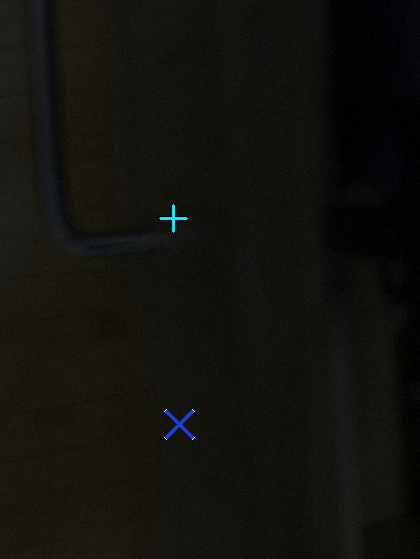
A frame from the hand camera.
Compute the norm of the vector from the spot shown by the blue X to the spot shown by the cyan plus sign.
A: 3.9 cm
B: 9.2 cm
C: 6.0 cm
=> C
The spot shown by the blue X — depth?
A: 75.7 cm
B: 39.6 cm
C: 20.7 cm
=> C
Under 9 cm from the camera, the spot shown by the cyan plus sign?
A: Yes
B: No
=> B
